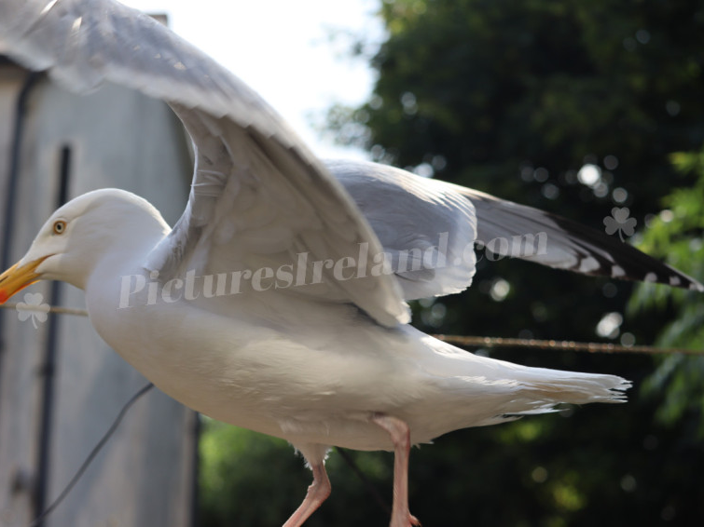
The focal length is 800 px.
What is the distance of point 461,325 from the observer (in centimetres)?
774

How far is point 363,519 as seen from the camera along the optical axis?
9261 millimetres

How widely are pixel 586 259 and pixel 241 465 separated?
852cm

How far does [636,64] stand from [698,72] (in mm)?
706

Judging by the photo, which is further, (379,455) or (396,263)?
(379,455)

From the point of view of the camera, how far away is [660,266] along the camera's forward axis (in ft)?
6.74

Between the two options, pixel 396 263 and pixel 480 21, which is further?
pixel 480 21

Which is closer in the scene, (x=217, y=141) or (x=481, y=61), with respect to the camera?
(x=217, y=141)

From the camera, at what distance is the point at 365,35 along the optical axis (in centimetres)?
948

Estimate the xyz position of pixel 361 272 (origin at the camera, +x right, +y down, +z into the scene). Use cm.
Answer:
(2, 2, 139)

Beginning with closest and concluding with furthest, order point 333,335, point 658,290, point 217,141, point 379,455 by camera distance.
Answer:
point 217,141
point 333,335
point 658,290
point 379,455

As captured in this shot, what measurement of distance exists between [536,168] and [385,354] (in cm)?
677

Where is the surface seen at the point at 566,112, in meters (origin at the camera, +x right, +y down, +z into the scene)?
(1.81, -1.28, 6.81)

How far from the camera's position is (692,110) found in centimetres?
711

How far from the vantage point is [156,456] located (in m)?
6.99

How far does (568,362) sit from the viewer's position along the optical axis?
735 centimetres

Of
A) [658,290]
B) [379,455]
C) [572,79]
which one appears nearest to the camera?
[658,290]

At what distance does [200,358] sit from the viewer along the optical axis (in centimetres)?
142

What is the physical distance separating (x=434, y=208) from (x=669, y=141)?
590cm

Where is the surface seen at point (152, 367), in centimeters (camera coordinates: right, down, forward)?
(-36, 19, 145)

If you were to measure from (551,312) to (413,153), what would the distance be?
217cm

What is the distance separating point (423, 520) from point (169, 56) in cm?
798

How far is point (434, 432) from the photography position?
5.32ft
